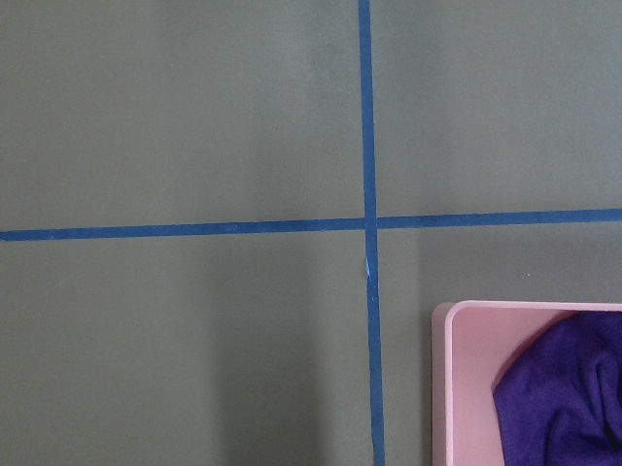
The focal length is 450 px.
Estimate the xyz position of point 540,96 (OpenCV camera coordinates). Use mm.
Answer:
(193, -114, 380)

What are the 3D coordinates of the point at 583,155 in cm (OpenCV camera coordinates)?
(22.6, -6.3, 37.3)

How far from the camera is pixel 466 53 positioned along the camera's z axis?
0.388 m

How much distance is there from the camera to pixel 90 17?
0.421m

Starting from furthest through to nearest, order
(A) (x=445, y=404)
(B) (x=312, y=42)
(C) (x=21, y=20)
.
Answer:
(C) (x=21, y=20), (B) (x=312, y=42), (A) (x=445, y=404)

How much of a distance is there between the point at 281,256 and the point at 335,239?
50 mm

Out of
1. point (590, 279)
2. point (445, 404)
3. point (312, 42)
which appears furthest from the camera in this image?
point (312, 42)

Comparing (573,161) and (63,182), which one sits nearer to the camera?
(573,161)

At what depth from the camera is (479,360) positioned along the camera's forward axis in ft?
1.204

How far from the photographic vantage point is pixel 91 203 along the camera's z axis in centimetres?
41.0

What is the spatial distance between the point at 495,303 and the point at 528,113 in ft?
0.629

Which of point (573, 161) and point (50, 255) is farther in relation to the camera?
point (50, 255)

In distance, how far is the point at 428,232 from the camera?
38.1 centimetres

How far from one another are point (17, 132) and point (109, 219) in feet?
0.413

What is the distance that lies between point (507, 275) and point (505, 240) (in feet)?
0.095

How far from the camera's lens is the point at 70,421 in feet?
1.307

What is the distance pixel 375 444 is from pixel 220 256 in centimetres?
20.6

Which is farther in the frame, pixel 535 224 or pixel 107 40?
pixel 107 40

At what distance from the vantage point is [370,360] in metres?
0.378

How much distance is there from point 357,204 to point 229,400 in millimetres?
202

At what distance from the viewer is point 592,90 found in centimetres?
37.6

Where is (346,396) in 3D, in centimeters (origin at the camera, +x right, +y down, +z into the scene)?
(2.9, 13.9, 37.8)

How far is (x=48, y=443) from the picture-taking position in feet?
1.308
